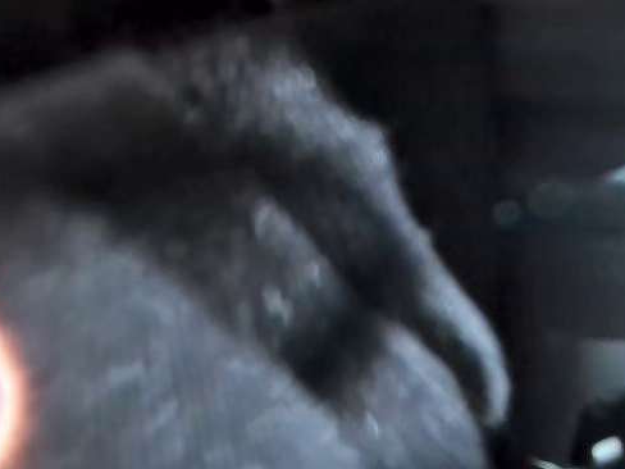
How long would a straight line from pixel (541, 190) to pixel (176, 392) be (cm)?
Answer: 8.5
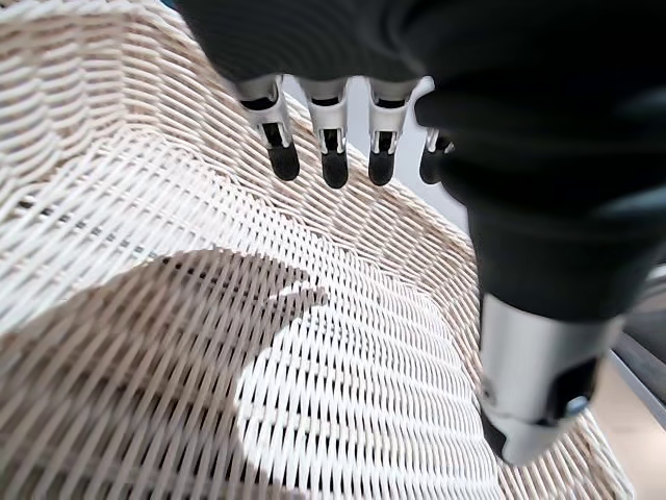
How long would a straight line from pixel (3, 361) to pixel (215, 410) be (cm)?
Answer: 6.5
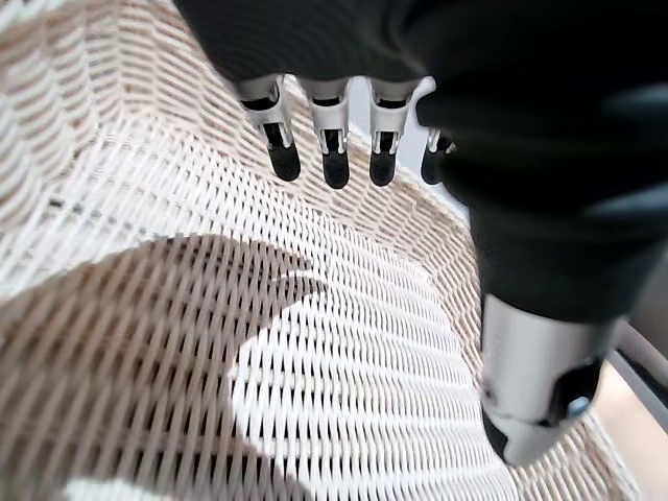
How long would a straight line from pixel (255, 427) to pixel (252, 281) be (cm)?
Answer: 7.1
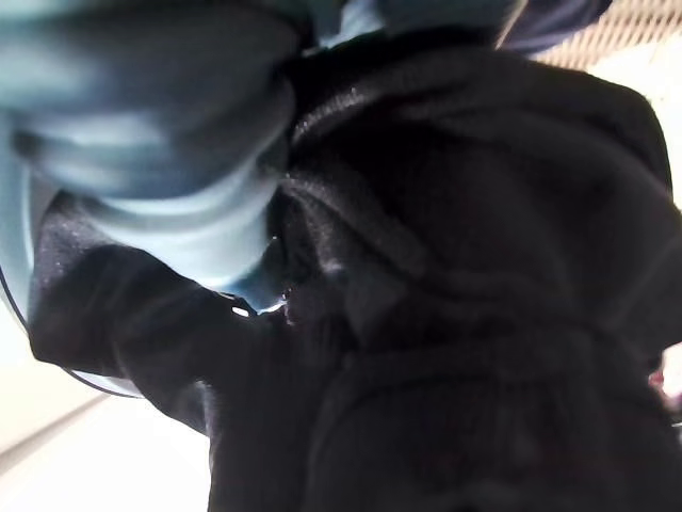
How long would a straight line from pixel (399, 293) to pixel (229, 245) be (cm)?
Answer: 4.3
